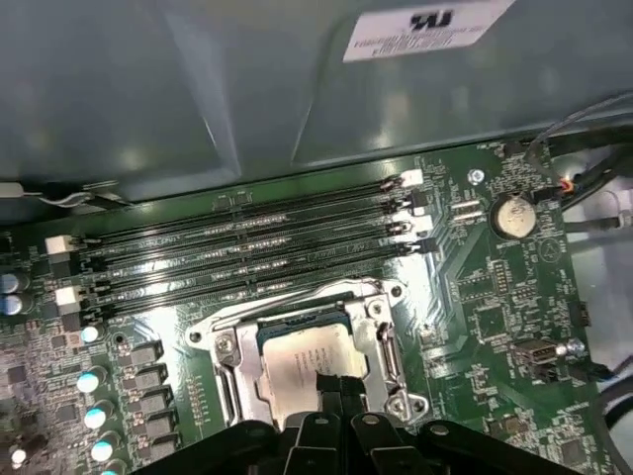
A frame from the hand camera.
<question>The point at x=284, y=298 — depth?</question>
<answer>About 17.9 cm from the camera.</answer>
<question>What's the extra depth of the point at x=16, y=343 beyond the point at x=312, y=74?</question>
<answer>Close to 7.9 cm.</answer>
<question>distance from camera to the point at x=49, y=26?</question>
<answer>Its depth is about 6.0 cm.</answer>
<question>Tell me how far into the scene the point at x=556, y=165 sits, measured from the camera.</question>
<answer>21.8 cm or so.</answer>
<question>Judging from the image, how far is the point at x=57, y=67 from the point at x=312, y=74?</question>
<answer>~4.9 cm</answer>
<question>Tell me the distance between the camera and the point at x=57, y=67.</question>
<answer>Depth: 7.1 cm.</answer>
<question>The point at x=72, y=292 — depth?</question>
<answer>15.3 cm or so.</answer>
